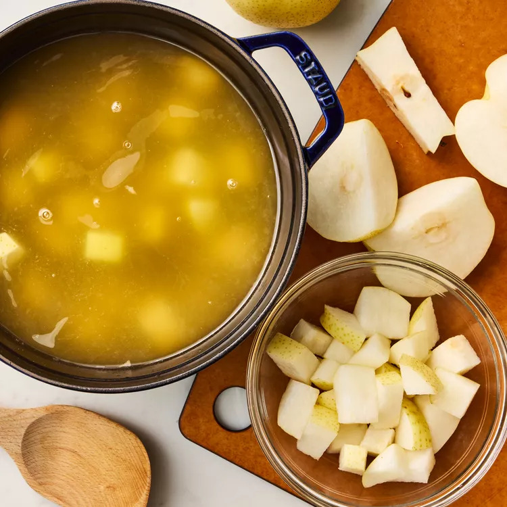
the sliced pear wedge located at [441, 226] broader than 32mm yes
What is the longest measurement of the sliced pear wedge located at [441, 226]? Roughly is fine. around 85mm
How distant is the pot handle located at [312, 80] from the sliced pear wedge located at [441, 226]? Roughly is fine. around 138mm
